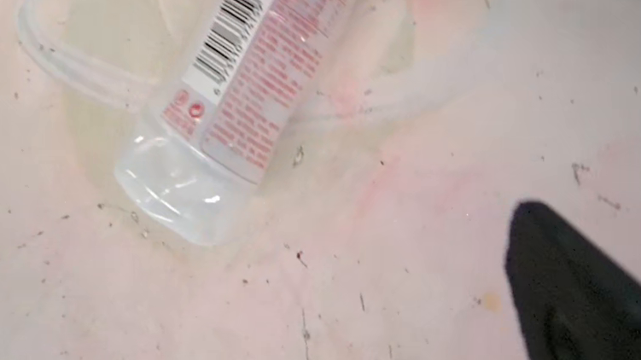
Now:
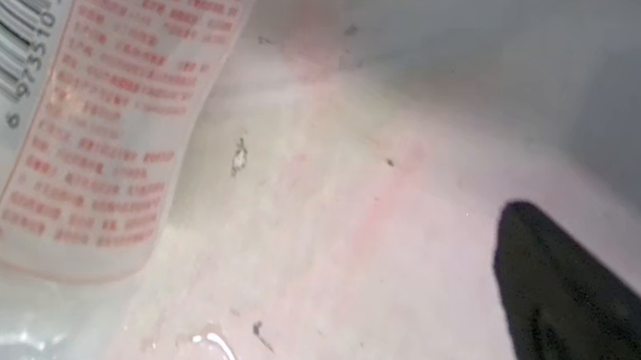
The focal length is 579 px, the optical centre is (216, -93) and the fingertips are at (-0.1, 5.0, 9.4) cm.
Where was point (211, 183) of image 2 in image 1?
[280, 171]
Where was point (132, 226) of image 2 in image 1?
[259, 157]
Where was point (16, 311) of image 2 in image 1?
[208, 181]
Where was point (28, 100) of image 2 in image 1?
[224, 83]
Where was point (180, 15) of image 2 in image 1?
[297, 57]
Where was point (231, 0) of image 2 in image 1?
[317, 57]
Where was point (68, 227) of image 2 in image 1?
[236, 146]
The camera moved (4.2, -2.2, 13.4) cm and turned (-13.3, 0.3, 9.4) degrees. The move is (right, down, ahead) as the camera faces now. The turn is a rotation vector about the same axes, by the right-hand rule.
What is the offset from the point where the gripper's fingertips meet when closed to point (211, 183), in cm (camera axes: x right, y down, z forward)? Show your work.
Same point in image 1: (280, 171)
Lens distortion: small
Corrected for the turn = (280, 171) rotated by (13.3, -0.3, -9.4) degrees = (301, 10)
Parallax in y = 10 - 183 = -173 px
Pixels from centre = 10 - (-93) = 103 px
Depth = (focal length * move down - pixels from centre * move ahead) / parallax = (579 * (-2.2) - 103 * 13.4) / (-173) = (-1273.8 - 1380.2) / (-173) = -2654 / (-173) = 15.3 cm
Right of the camera ~ -0.1 cm
Down from the camera ~ 6.8 cm
From the fingertips = (right, down, depth) - fingertips = (-0.1, 6.8, 15.3) - (-0.1, 5.0, 9.4) = (0.0, 1.8, 5.9) cm
Would the fingertips close on that exact spot? no
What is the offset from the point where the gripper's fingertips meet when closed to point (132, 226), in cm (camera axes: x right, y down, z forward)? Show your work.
Same point in image 1: (259, 157)
Lens distortion: small
Corrected for the turn = (259, 157) rotated by (13.3, -0.3, -9.4) degrees = (280, 1)
Parallax in y = 1 - 226 = -225 px
Pixels from centre = 1 - (-93) = 94 px
Depth = (focal length * move down - pixels from centre * move ahead) / parallax = (579 * (-2.2) - 94 * 13.4) / (-225) = (-1273.8 - 1259.6) / (-225) = -2533.4 / (-225) = 11.3 cm
Right of the camera ~ -1.6 cm
Down from the camera ~ 5.9 cm
From the fingertips = (right, down, depth) - fingertips = (-1.6, 5.9, 11.3) - (-0.1, 5.0, 9.4) = (-1.5, 0.9, 1.9) cm
Would the fingertips close on that exact spot? maybe
